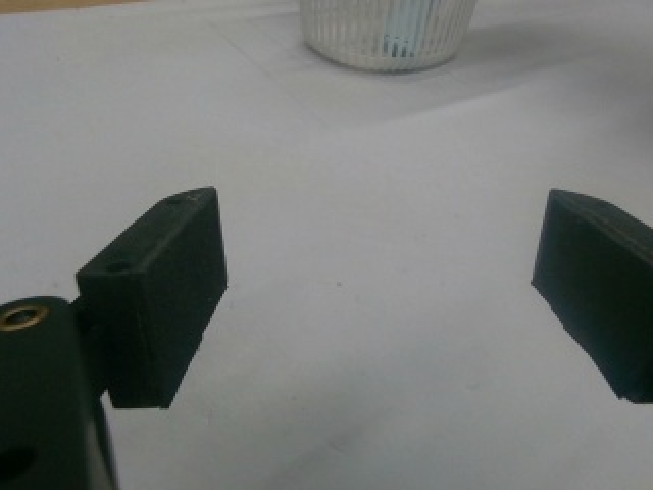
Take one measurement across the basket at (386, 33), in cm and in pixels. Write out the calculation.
Actual size ≈ 11.6 cm
Opposite edges: (305, 35), (464, 35)
Apparent size = 464 - 305 = 159 px
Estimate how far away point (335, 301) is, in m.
0.169
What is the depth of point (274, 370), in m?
0.146
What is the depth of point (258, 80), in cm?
28.5
